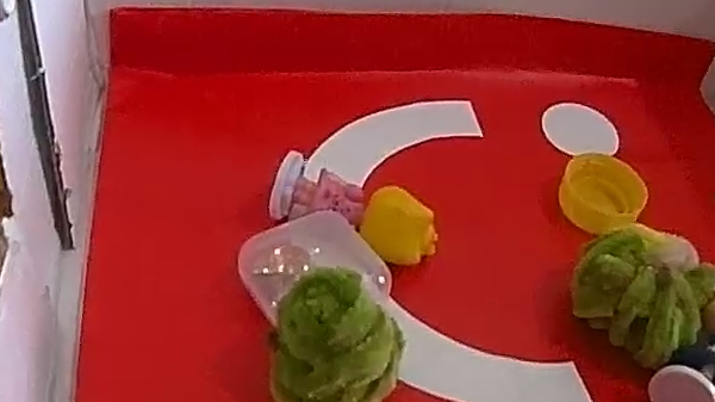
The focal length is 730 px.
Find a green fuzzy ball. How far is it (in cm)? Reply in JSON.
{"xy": [337, 344], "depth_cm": 15.7}
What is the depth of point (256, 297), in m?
0.194
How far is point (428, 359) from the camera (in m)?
0.194
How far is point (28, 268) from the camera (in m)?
0.161
